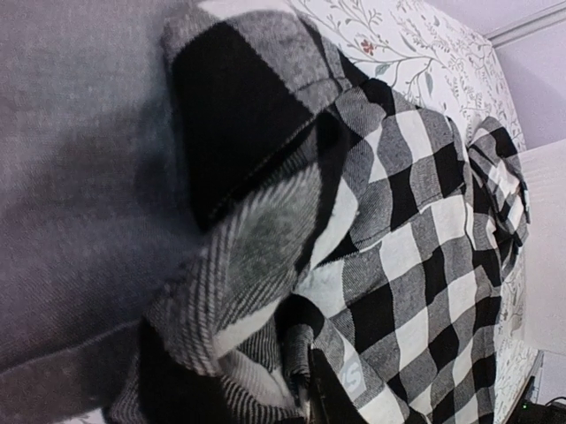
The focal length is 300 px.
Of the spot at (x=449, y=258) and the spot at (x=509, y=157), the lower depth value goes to the spot at (x=449, y=258).
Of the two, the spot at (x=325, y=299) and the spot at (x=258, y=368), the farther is the spot at (x=325, y=299).
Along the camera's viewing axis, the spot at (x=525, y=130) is 45.9 cm out.
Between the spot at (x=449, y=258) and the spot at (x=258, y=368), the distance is 22.0 cm.
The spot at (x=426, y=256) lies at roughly 21.8 cm from the camera.
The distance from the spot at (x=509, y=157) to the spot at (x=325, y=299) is 29.3 cm.
